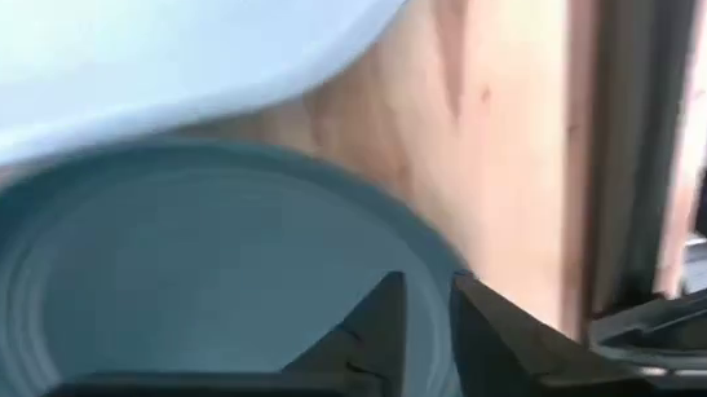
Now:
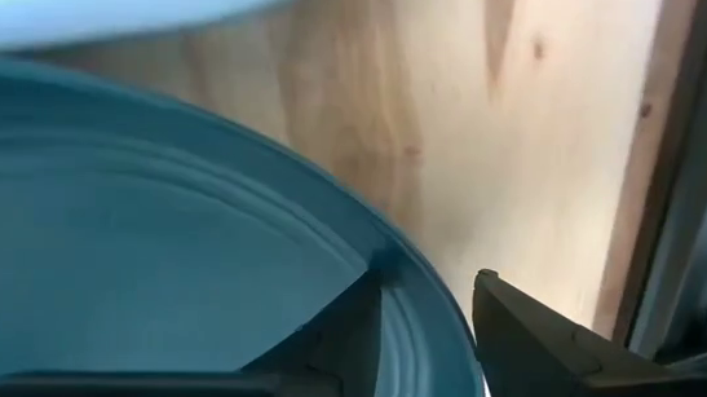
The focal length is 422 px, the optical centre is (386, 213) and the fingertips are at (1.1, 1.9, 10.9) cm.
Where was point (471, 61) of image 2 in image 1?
[438, 106]
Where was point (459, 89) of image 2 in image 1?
[432, 124]
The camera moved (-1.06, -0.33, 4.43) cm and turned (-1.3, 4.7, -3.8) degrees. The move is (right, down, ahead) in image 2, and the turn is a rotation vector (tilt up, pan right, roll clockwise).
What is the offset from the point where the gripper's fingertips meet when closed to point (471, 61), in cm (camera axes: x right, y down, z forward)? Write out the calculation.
Same point in image 1: (438, 106)
Lens distortion: small
Corrected for the turn = (438, 106) rotated by (1.3, -4.7, 3.8) degrees = (411, 99)
Parallax in x = 411 - 471 = -60 px
Pixels from centre = 411 - 386 = 25 px
Depth = (focal length * move right - pixels from centre * move ahead) / parallax = (422 * (-1.06) - 25 * 4.43) / (-60) = (-447.32 - 110.75) / (-60) = -558.07 / (-60) = 9.3 cm
Right of the camera = (x - centre x) * depth / focal length = (471 - 386) * 9.3 / 422 = 1.9 cm
Down from the camera = (y - centre y) * depth / focal length = (61 - 213) * 9.3 / 422 = -3.3 cm
Offset = (right, down, depth) - fingertips = (1.9, -3.3, 9.3) - (1.1, 1.9, 10.9) = (0.8, -5.2, -1.6) cm
Between the fingers? no
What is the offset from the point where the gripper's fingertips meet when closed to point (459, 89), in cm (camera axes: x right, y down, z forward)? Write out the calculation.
Same point in image 1: (432, 124)
Lens distortion: small
Corrected for the turn = (432, 124) rotated by (1.3, -4.7, 3.8) degrees = (403, 117)
Parallax in x = 403 - 459 = -56 px
Pixels from centre = 403 - 386 = 17 px
Depth = (focal length * move right - pixels from centre * move ahead) / parallax = (422 * (-1.06) - 17 * 4.43) / (-56) = (-447.32 - 75.31) / (-56) = -522.63 / (-56) = 9.3 cm
Right of the camera = (x - centre x) * depth / focal length = (459 - 386) * 9.3 / 422 = 1.6 cm
Down from the camera = (y - centre y) * depth / focal length = (89 - 213) * 9.3 / 422 = -2.7 cm
Offset = (right, down, depth) - fingertips = (1.6, -2.7, 9.3) - (1.1, 1.9, 10.9) = (0.5, -4.6, -1.6) cm
Between the fingers? no
